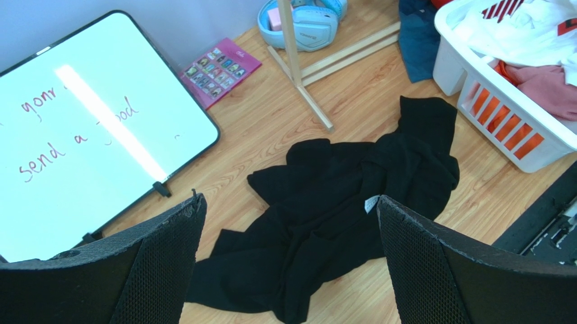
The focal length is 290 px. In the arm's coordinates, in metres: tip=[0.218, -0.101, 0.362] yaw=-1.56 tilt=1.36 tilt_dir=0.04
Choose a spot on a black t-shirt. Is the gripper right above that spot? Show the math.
Black t-shirt: pixel (325, 182)
Going straight down, the gripper lands at: (323, 275)
Error right in the picture ~ 0.009 m
Error up in the picture ~ 0.141 m
Picture right, in the arm's axes = (cos(yaw), sin(yaw)) = (cos(-1.56), sin(-1.56)) = (0.011, -1.000)
Picture up, in the arm's axes = (-sin(yaw), cos(yaw)) = (1.000, 0.011)
Move = error right * picture right + error up * picture up = 0.009 * (0.011, -1.000) + 0.141 * (1.000, 0.011) = (0.141, -0.007) m
New position = tip + move = (0.218, -0.101) + (0.141, -0.007) = (0.359, -0.108) m
Distance to move = sqrt(0.141**2 + (-0.007)**2) = 0.141 m
Lined up (within 0.02 m)? 0.141 >= 0.02, so no
